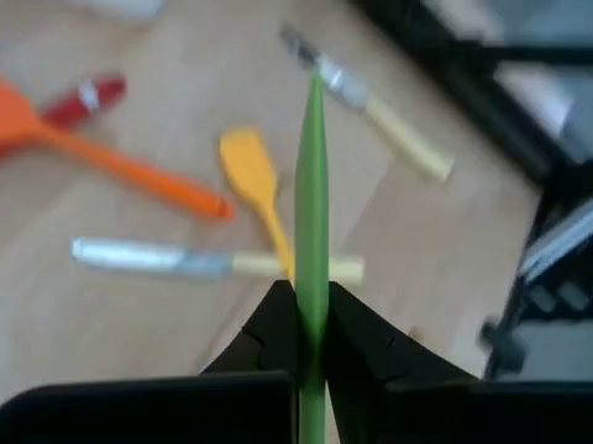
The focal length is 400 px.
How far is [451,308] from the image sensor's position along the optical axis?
14.93 inches

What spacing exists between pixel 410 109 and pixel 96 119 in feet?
1.003

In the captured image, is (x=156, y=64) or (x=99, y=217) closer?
(x=99, y=217)

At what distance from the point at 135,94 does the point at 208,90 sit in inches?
2.30

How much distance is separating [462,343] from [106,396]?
392 millimetres

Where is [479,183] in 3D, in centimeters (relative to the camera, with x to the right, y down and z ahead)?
(19.8, -4.2, 44.6)

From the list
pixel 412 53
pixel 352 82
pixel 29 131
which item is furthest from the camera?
pixel 412 53

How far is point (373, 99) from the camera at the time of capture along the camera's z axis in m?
0.408

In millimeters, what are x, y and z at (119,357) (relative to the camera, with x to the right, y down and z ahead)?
(-111, 85, 241)

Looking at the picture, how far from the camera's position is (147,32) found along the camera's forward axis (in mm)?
312

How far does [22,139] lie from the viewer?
0.774 ft

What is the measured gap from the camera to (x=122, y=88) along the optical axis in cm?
28.3

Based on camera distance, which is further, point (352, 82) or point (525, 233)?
point (525, 233)

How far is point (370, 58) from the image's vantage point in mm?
421

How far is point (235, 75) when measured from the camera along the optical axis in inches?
13.36

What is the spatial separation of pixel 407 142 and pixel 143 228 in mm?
264

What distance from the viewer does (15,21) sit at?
0.877ft

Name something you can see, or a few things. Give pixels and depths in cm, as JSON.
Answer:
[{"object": "green utensil", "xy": [311, 185], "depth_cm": 9.2}]
